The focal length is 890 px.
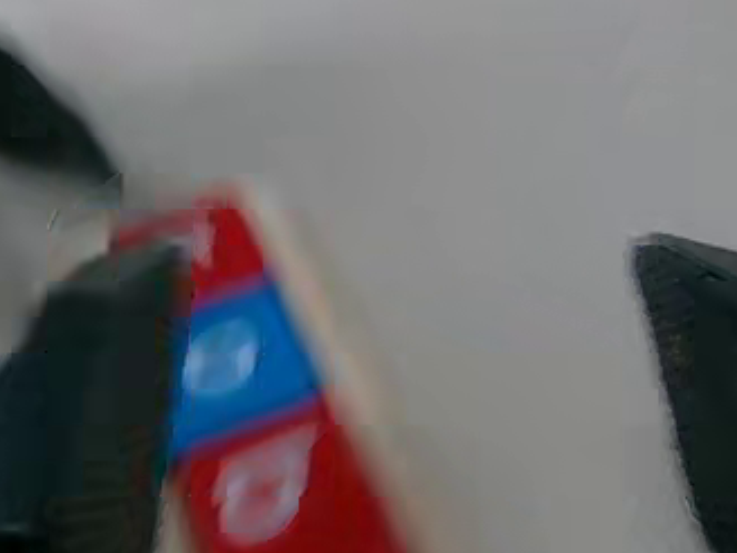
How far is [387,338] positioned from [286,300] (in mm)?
22

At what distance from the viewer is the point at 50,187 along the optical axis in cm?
17.9

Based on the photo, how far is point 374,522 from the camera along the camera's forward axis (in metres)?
0.149

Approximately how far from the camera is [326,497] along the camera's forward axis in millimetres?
152

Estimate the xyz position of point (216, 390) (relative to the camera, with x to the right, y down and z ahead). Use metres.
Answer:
(-0.028, 0.021, 0.167)

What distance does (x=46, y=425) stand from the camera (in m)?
0.067

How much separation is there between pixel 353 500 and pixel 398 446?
0.019 m

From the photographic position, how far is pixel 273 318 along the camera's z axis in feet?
0.591

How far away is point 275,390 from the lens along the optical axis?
0.167 meters

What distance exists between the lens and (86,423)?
6.8cm

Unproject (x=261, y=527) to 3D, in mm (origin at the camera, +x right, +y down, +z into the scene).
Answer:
(-18, 41, 150)

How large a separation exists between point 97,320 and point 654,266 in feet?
0.198

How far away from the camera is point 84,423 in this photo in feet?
0.223

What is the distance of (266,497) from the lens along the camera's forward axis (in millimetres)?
153

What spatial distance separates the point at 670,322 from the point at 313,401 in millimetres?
82

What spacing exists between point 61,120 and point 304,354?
0.066m

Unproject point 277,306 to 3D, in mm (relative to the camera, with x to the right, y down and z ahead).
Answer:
(-19, 6, 183)
